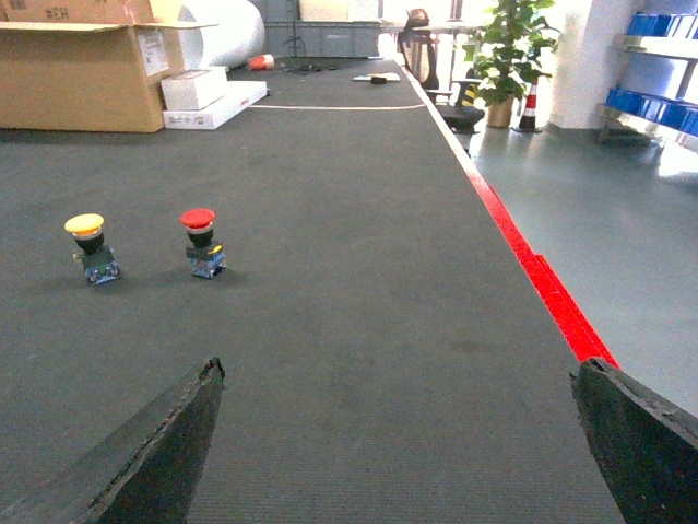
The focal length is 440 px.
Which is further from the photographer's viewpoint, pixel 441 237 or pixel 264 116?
pixel 264 116

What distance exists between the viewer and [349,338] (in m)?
0.445

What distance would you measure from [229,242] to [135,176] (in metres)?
0.387

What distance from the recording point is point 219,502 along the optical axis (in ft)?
0.981

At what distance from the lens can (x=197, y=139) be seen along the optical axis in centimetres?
111.3

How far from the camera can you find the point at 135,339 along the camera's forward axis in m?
0.443

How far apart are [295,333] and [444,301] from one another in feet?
0.577

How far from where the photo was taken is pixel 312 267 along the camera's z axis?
1.872ft

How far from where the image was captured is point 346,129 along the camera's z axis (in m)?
1.218

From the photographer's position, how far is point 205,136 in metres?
1.145

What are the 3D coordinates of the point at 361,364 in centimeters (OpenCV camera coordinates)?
(1.1, 9.7, 41.3)

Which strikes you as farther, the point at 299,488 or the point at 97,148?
the point at 97,148

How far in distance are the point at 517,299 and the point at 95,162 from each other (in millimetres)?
904

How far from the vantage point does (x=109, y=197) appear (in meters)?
0.784

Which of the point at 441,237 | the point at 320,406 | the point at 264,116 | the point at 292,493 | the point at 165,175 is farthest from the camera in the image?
the point at 264,116

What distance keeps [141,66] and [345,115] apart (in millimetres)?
574

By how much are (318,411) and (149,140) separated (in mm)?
979

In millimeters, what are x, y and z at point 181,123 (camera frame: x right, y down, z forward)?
(-448, -372, 1195)

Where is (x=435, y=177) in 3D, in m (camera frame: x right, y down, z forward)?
(0.172, -0.168, 0.885)

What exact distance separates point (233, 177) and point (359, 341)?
0.553 m

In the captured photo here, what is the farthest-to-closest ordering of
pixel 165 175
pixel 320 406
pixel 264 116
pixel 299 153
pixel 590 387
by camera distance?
pixel 264 116
pixel 299 153
pixel 165 175
pixel 320 406
pixel 590 387

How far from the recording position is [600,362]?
10.0 cm

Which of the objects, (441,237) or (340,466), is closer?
(340,466)
